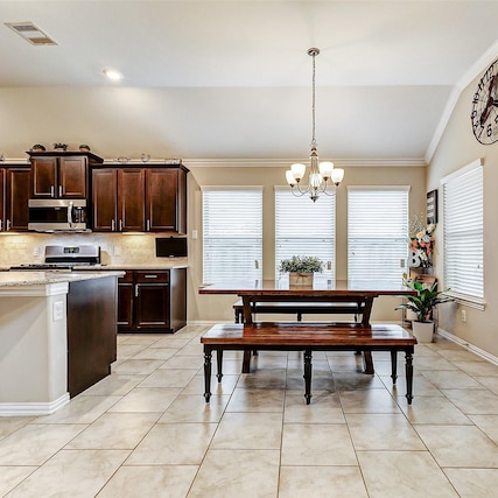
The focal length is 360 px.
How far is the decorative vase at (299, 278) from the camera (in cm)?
319.1
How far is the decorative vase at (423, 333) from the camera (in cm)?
444.9
